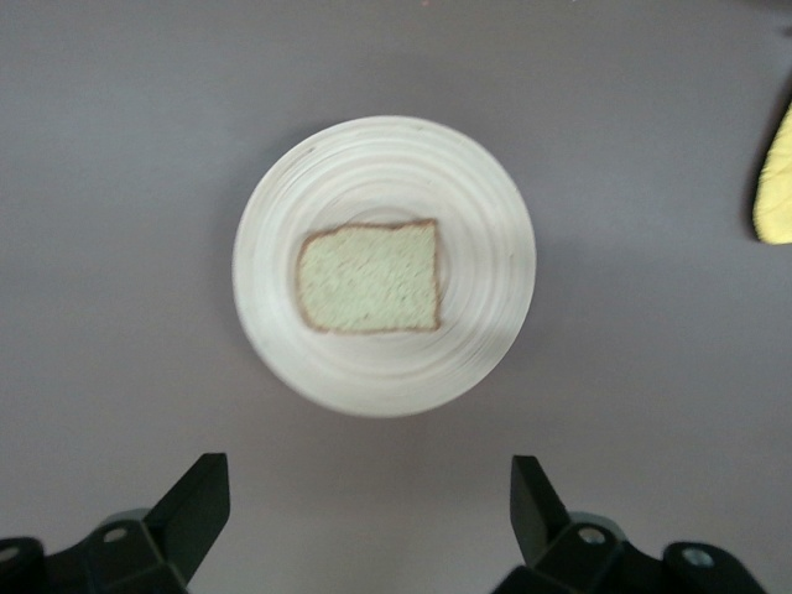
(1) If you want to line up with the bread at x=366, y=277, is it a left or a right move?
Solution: Going by the photo, left.
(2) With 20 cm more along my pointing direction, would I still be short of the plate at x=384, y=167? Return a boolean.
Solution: true
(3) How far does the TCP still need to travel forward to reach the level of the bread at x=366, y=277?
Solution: 32.4 cm ahead.
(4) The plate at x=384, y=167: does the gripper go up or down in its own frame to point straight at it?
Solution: Go up.
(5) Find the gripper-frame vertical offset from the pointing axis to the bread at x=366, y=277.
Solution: Go 5.9 cm up.
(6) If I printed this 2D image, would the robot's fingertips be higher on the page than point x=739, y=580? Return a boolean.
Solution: True.
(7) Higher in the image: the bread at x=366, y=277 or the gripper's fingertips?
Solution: In the image, the bread at x=366, y=277 appears higher than the gripper's fingertips.
